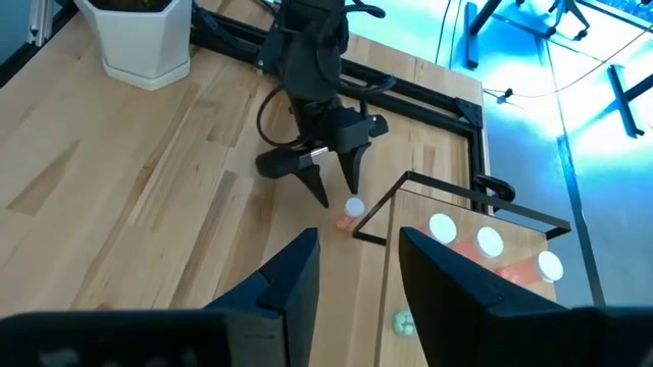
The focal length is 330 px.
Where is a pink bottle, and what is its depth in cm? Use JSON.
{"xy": [482, 248], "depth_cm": 28.9}
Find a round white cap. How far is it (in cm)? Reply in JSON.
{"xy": [549, 264], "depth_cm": 30.0}
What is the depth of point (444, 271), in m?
0.073
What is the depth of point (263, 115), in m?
0.547
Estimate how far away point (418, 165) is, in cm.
59.3
